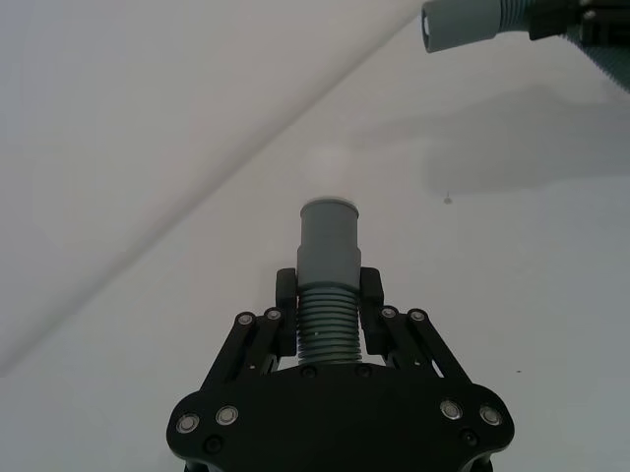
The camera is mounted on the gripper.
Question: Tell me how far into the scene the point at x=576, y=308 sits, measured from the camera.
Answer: 22 centimeters.

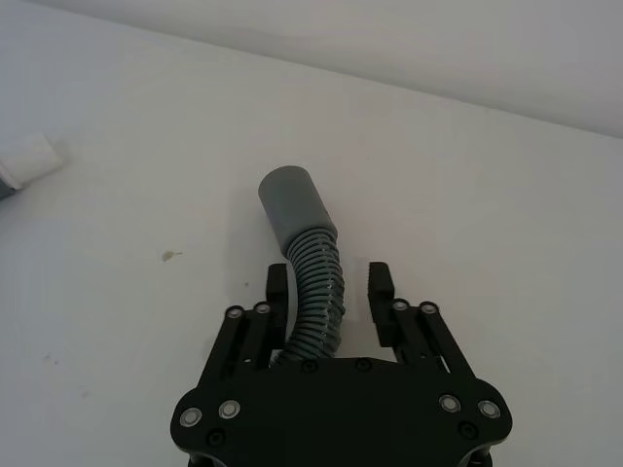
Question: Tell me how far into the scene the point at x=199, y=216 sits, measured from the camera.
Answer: 20 centimeters.

